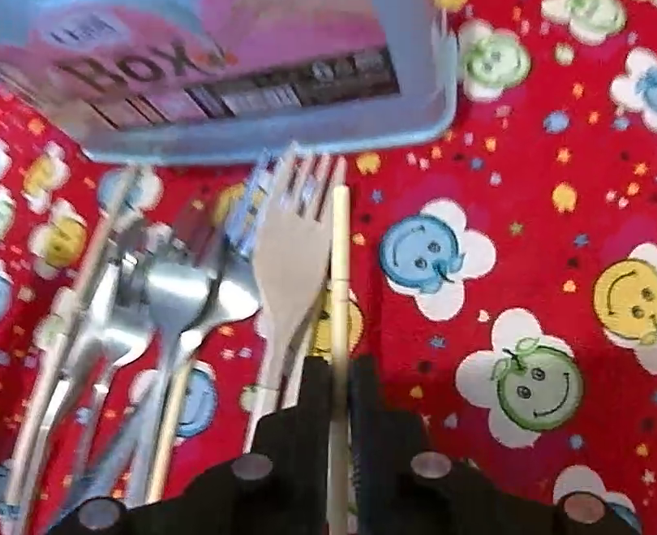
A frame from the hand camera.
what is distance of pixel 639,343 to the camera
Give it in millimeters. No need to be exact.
132 mm.
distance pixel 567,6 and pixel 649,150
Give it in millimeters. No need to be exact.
82 mm.
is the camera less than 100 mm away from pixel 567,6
No.
